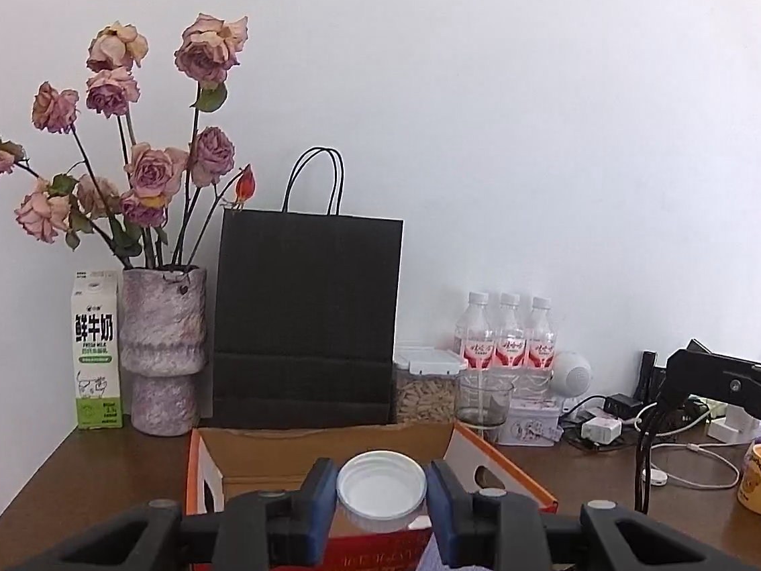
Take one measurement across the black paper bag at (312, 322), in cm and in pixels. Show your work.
True size ≈ 25.6 cm
Opposite edges: (214, 317), (394, 327)
Apparent size = √((394 − 214)² + (327 − 317)²) = 180 px
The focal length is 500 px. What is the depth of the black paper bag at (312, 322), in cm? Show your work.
Depth = focal length × true size / apparent size = 500 × 25.6 / 180 = 71.1 cm
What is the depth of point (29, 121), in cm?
63.8
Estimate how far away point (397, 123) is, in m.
0.773
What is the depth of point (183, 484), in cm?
55.8
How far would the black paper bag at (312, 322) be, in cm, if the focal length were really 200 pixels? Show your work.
Depth = focal length × true size / apparent size = 200 × 25.6 / 180 = 28.4 cm
